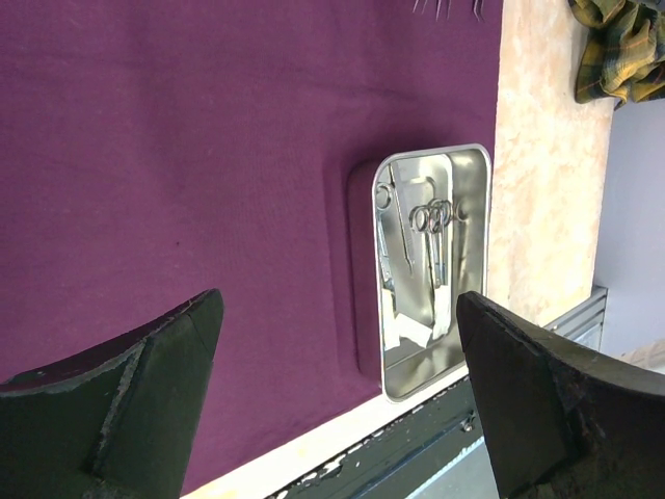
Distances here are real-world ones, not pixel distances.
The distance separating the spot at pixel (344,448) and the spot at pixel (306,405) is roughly three inches.
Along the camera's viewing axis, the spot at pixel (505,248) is twenty-one inches out.
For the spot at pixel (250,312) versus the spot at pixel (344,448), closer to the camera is the spot at pixel (250,312).
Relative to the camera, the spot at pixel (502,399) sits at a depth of four inches.
